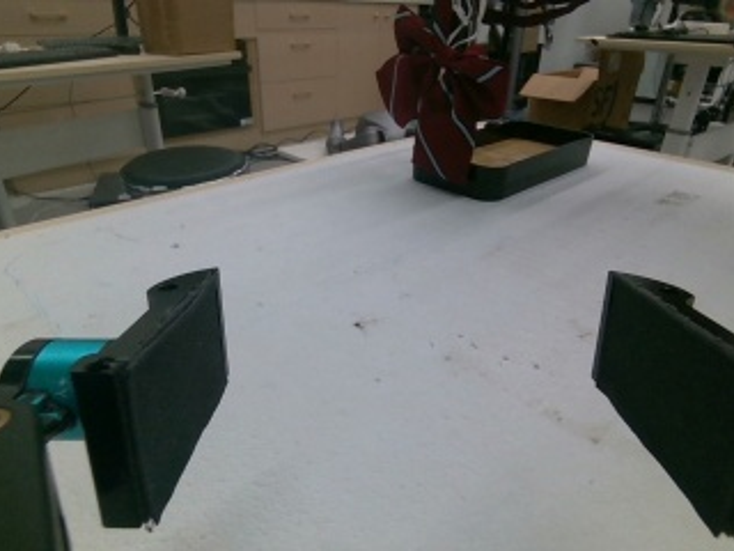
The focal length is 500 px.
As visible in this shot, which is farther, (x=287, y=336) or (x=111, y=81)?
(x=111, y=81)

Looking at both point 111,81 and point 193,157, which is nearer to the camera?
point 193,157

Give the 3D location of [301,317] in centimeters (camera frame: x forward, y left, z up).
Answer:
(26.2, 3.5, -2.2)

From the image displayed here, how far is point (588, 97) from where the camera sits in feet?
6.991

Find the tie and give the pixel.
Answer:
(443, 88)

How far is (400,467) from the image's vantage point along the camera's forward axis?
0.179 meters

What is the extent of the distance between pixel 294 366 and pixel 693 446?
0.568ft

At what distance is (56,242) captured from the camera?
33.7cm

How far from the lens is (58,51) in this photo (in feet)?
4.428

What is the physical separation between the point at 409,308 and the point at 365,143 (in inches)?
87.59

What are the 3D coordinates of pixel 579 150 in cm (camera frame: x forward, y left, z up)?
(50.3, -21.4, 12.6)

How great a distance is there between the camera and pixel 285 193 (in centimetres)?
42.9

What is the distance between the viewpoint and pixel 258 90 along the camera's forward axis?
271.8cm

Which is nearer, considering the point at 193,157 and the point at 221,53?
the point at 193,157

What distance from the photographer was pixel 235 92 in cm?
267.4

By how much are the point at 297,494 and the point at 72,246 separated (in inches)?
10.09

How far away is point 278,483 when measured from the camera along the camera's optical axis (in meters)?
0.172

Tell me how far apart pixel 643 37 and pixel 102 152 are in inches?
80.40
